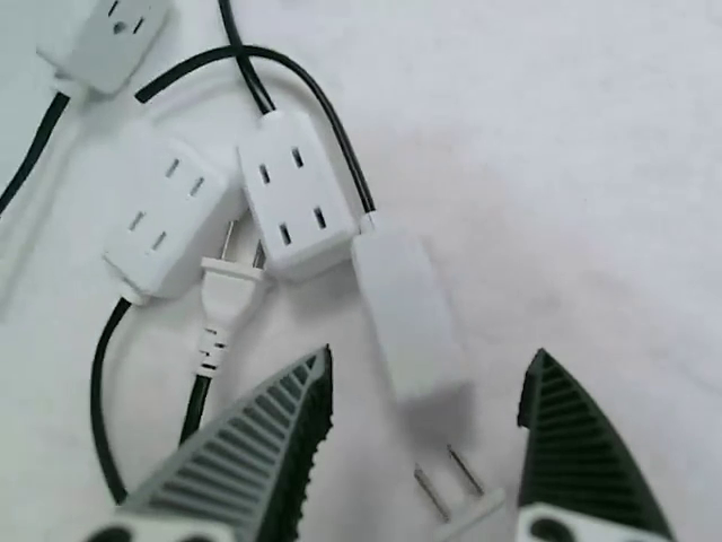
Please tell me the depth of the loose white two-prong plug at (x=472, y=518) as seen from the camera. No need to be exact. 14 centimetres.
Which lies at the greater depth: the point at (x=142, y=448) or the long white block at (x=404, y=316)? The point at (x=142, y=448).
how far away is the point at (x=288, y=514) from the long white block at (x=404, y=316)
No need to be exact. 6 centimetres.
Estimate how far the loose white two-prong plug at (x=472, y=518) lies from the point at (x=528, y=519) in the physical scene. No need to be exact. 7 centimetres.
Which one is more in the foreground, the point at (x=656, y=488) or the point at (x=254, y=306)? The point at (x=656, y=488).
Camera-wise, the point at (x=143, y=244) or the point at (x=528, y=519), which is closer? The point at (x=528, y=519).
